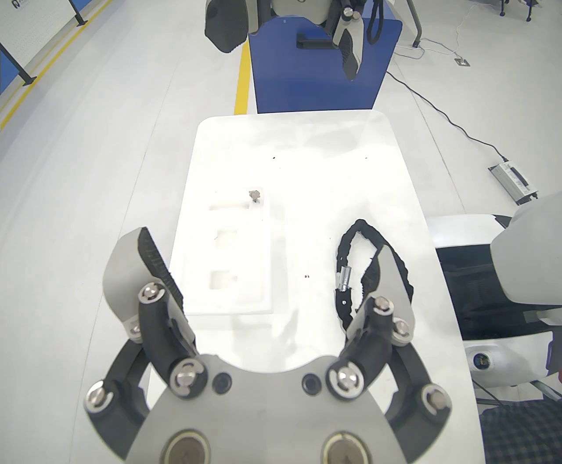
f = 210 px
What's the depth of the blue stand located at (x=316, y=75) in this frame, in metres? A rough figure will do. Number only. 0.62
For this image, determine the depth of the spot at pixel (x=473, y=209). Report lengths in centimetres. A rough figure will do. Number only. 115
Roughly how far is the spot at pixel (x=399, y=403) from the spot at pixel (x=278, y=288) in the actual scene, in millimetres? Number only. 373
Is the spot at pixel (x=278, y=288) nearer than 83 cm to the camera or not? Yes
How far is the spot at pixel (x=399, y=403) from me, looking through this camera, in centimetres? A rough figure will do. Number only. 7
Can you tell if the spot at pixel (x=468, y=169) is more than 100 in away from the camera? No
